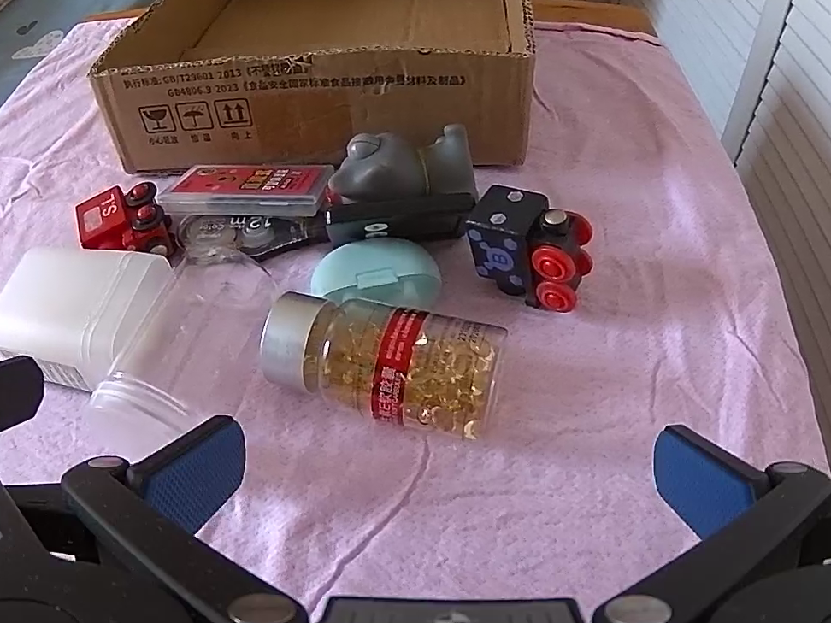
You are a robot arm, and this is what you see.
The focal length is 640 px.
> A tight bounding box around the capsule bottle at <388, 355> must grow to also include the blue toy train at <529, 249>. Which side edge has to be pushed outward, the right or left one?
Right.
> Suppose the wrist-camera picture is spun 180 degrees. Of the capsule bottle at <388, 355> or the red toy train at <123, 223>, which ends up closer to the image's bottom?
The red toy train.
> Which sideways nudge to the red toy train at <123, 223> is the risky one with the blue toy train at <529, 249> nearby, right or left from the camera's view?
Right.
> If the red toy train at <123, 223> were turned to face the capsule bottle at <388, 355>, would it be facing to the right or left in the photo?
Right.
